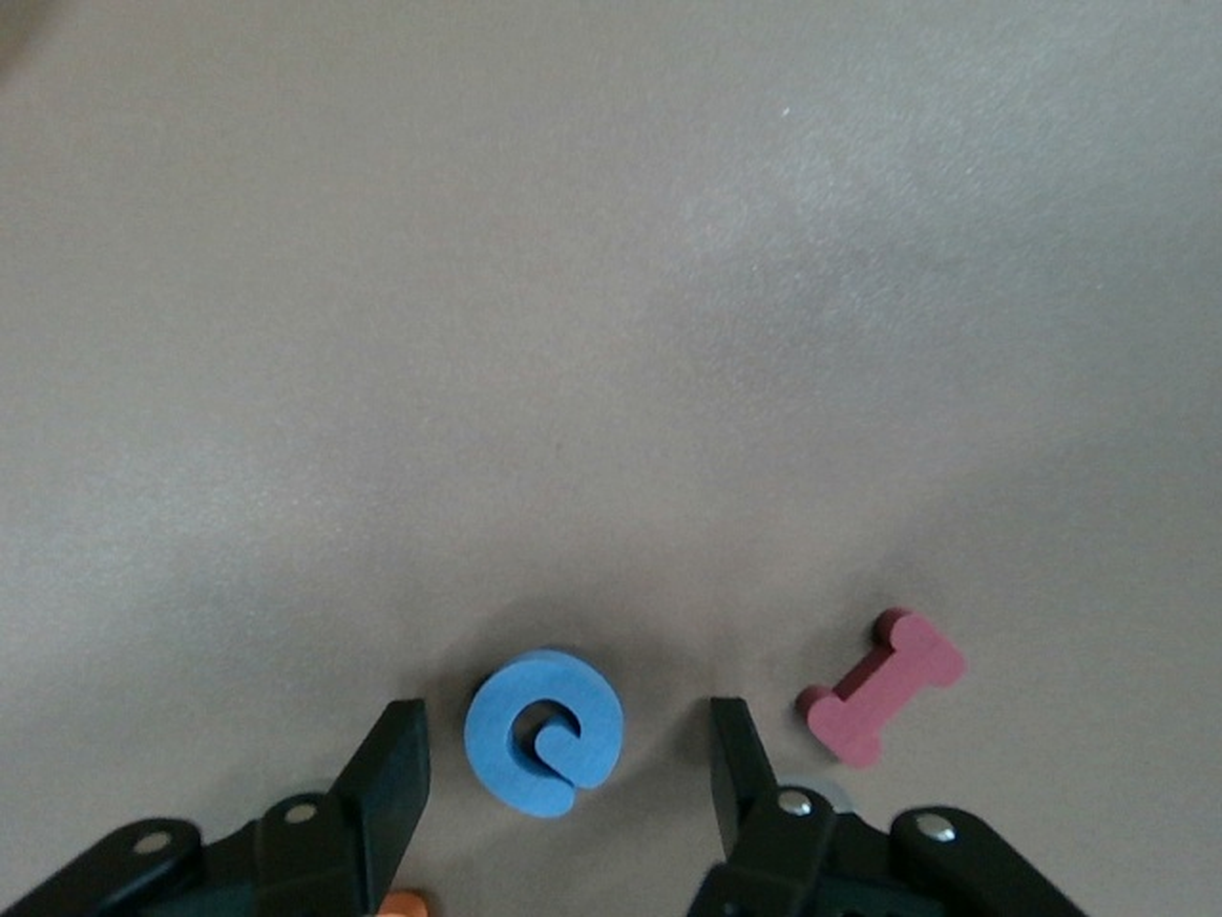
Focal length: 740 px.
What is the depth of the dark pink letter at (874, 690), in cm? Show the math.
True size ≈ 3.2 cm
Opposite edges: (821, 744), (936, 629)
Apparent size = √((936 − 821)² + (744 − 629)²) = 163 px
Distance = focal length × true size / apparent size = 740 × 3.2 / 163 = 14.5 cm
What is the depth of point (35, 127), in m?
0.157
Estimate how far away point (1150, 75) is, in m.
0.149
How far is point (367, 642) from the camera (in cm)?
15.8
